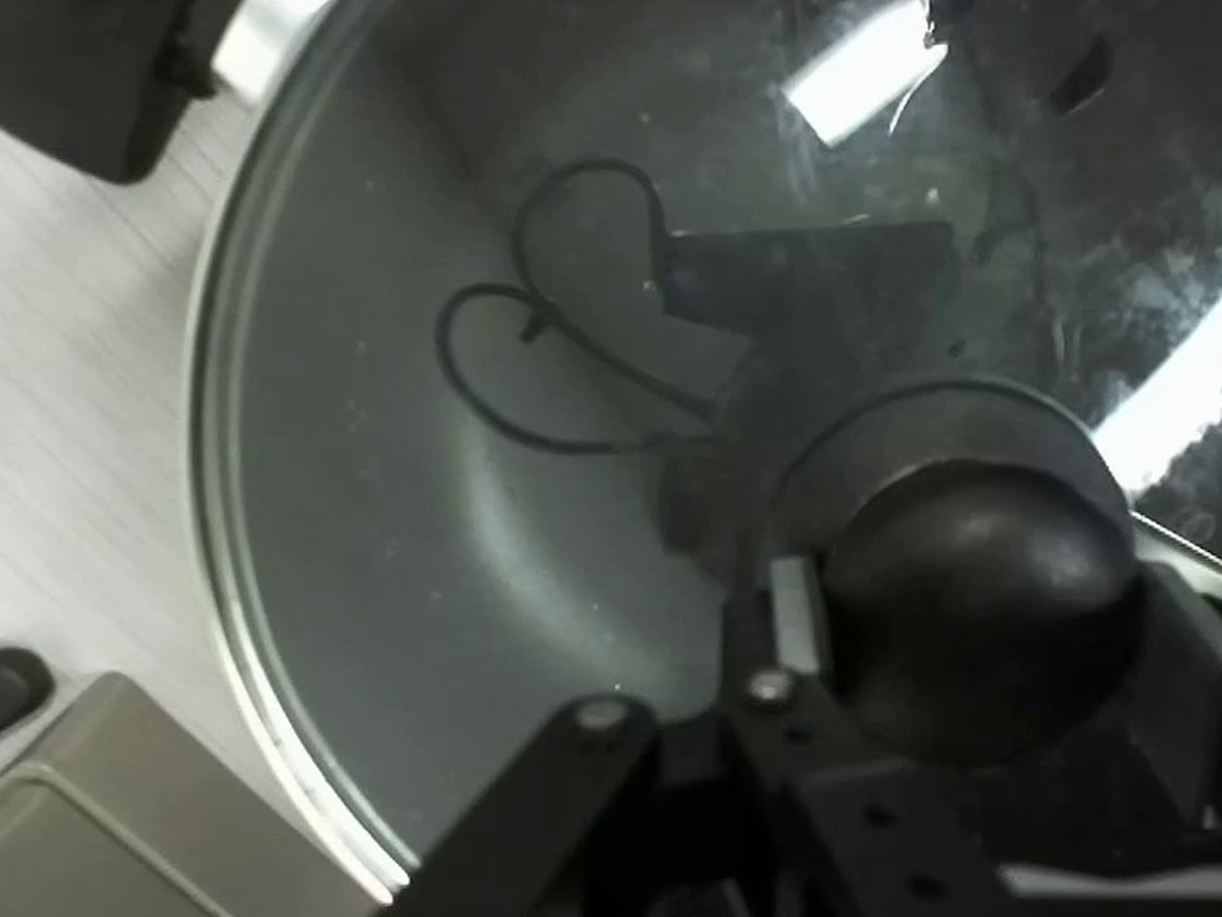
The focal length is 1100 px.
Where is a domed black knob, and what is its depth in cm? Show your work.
Location: (979, 571)
Opposite edges: (833, 621), (1135, 602)
Size in pixels = sqrt((1135 - 833)^2 + (621 - 602)^2) = 303 px
Physical size ≈ 4.2 cm
Distance = focal length * physical size / size in pixels = 1100 * 4.2 / 303 = 15.2 cm
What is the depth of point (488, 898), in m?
0.092
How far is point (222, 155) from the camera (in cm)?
27.4
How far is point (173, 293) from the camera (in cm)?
28.5
